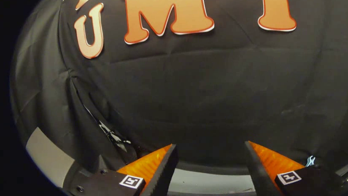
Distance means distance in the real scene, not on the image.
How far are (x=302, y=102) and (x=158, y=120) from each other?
774 mm

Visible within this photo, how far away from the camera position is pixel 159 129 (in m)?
0.85

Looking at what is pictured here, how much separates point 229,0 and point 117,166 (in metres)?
1.42

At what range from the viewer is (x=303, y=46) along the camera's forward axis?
0.32m

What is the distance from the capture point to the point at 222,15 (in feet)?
1.24

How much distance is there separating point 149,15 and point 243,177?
1.37 metres

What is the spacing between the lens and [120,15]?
0.49 metres

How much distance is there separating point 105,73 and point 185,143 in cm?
68.5

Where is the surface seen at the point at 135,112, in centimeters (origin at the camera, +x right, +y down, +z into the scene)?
(-23.7, 10.2, 83.1)

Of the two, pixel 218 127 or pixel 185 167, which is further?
pixel 185 167

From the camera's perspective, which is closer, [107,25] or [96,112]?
[107,25]

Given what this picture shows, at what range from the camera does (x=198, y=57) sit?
49.5 cm

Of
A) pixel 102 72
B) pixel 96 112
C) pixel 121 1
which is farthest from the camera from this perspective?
pixel 96 112

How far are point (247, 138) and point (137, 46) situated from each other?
2.508ft

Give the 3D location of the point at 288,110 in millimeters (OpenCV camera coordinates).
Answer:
(528, 78, 486)

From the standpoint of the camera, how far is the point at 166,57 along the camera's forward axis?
53.9cm

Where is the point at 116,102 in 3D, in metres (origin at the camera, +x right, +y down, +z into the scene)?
(-0.379, 0.033, 0.852)

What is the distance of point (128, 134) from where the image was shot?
1.07 meters

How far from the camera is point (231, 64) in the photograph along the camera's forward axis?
46.6 centimetres

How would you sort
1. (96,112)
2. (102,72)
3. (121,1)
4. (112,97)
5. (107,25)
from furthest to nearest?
(96,112)
(112,97)
(102,72)
(107,25)
(121,1)

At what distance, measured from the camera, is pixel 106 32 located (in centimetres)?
56.7

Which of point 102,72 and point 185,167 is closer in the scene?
point 102,72

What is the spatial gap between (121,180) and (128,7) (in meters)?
0.66
